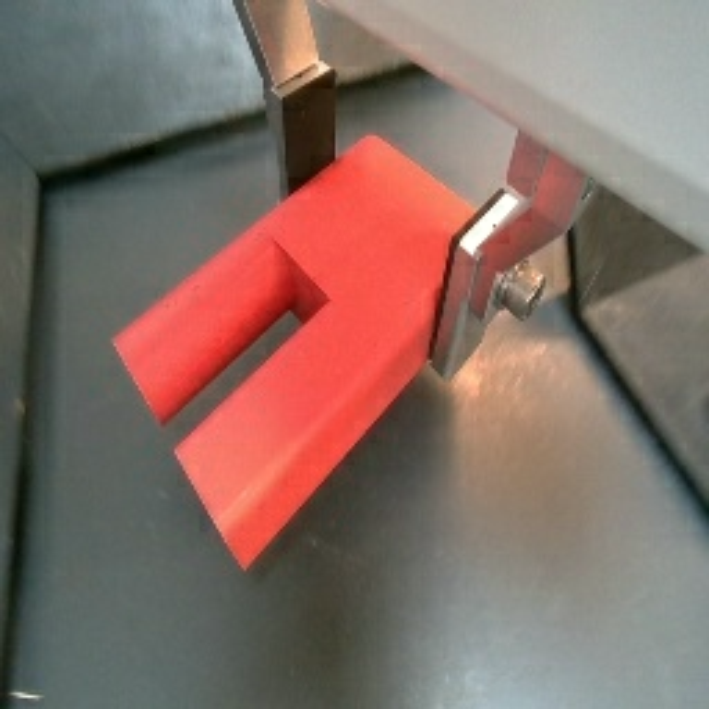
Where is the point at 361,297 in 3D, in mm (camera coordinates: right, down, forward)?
(5, -14, 134)

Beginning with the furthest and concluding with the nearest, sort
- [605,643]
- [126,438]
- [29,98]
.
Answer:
1. [29,98]
2. [126,438]
3. [605,643]

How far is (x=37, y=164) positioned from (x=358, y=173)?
16.4 cm

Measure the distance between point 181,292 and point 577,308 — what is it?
0.146 m

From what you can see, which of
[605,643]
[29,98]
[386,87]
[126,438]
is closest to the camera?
[605,643]

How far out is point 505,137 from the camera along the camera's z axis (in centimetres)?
22.9

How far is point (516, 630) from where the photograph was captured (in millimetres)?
124

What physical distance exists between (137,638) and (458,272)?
0.397ft

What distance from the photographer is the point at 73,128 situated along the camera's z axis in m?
0.211

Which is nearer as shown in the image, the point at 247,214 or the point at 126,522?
the point at 126,522

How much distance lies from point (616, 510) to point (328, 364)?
10.0 cm

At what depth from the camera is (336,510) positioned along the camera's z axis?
0.141 m

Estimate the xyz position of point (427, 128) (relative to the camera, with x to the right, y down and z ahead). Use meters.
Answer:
(0.044, -0.093, 0.234)

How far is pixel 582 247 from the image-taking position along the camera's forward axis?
16.2 centimetres

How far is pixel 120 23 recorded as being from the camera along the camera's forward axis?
0.694ft

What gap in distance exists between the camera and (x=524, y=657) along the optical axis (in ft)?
0.396

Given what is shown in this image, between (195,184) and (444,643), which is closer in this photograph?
(444,643)

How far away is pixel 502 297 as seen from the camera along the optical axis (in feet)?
0.389

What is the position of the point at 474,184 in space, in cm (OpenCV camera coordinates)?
(6.3, -6.4, 21.2)

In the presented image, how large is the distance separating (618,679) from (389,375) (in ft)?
0.292

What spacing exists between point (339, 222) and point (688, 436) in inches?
5.02

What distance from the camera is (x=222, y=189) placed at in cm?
21.5

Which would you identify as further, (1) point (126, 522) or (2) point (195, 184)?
(2) point (195, 184)
